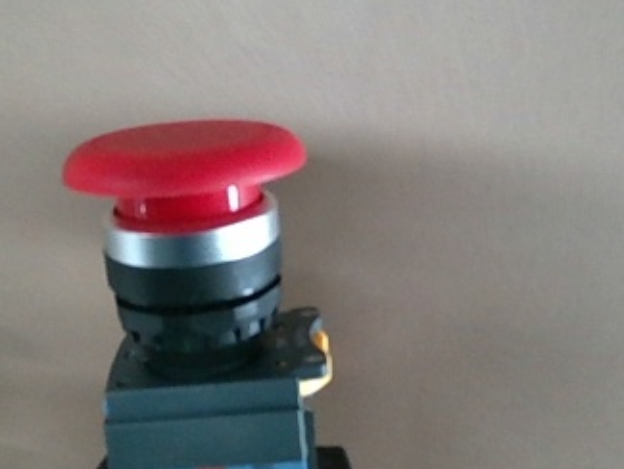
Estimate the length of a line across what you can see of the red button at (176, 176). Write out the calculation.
Actual span ≈ 4.1 cm
Opposite edges: (68, 184), (294, 169)
Span in pixels = √((294 - 68)² + (184 - 169)²) = 226 px
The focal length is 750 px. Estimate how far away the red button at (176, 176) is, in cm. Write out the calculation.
Depth = focal length · actual span / span in pixels = 750 · 4.1 / 226 = 13.6 cm
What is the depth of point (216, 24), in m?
0.205
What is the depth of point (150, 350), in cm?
13.0
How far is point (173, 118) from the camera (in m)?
0.210
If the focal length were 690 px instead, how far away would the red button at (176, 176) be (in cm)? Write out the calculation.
Depth = focal length · actual span / span in pixels = 690 · 4.1 / 226 = 12.5 cm
